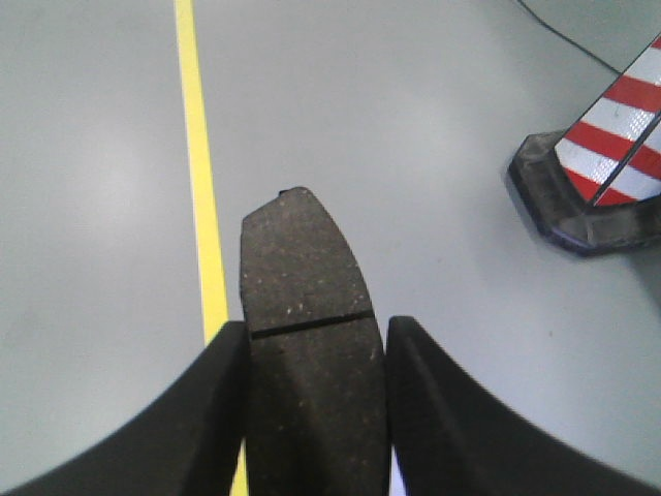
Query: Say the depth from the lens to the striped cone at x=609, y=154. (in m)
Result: Around 1.19 m.
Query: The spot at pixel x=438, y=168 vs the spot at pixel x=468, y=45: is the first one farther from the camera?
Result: No.
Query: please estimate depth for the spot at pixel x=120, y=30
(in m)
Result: Around 1.61 m.
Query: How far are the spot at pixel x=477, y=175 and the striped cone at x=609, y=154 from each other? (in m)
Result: Around 0.33 m.
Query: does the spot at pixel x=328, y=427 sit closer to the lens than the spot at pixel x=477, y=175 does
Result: Yes.
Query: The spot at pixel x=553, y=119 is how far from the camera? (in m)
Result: Around 1.58 m.
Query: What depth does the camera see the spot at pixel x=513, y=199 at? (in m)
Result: Around 1.41 m.
